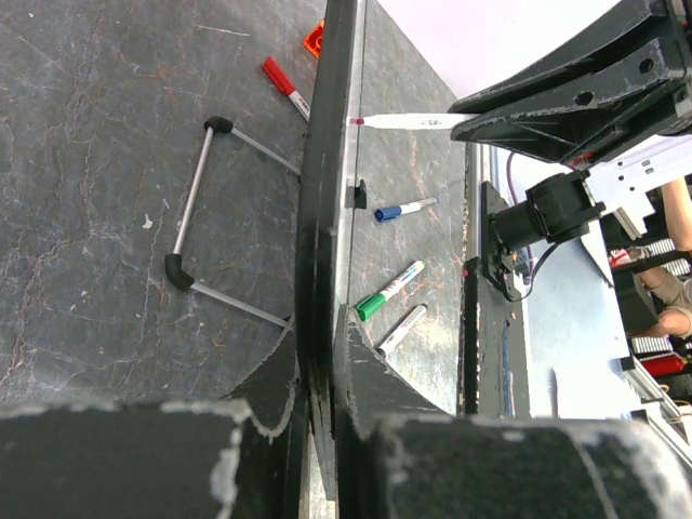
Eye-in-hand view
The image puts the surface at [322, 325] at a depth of 8.1 cm.
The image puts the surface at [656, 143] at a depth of 56.2 cm.
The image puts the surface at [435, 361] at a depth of 48.7 cm.
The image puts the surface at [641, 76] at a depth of 24.8 cm.
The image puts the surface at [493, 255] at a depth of 66.9 cm.
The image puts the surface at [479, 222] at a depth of 68.6 cm.
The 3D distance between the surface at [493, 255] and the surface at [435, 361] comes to 24.3 cm.
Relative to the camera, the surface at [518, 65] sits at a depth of 81.3 cm.
